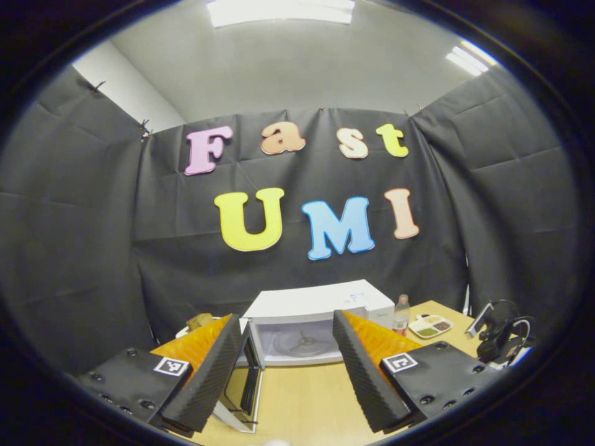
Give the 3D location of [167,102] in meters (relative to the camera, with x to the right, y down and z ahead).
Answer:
(-1.718, -1.890, 1.768)

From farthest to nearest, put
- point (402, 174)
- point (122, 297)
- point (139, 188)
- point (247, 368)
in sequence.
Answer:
point (402, 174) > point (139, 188) > point (122, 297) > point (247, 368)

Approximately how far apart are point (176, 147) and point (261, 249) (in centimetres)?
92.3

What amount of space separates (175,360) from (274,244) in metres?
0.903

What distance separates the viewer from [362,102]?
6.935ft

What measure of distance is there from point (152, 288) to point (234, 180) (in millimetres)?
800

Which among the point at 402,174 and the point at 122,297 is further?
the point at 402,174

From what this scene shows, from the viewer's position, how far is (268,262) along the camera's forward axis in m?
0.929

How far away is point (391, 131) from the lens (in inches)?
48.37

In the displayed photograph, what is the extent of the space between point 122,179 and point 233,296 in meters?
0.929

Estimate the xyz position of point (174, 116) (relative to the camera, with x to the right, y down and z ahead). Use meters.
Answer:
(-1.630, -1.660, 1.932)

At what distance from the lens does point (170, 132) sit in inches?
40.60

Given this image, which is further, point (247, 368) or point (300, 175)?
point (300, 175)

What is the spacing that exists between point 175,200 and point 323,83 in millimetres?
2375

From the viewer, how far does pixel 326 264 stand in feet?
3.152

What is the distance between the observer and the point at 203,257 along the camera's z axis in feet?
2.821

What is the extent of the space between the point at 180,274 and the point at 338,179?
3.324ft

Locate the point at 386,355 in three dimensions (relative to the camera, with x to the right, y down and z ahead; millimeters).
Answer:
(48, 78, 73)

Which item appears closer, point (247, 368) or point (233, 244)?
point (247, 368)

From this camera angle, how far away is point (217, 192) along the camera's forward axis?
0.979 m

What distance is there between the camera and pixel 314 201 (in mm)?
1034

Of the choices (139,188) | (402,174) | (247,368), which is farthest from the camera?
(402,174)

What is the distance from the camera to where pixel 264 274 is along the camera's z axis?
0.909 metres
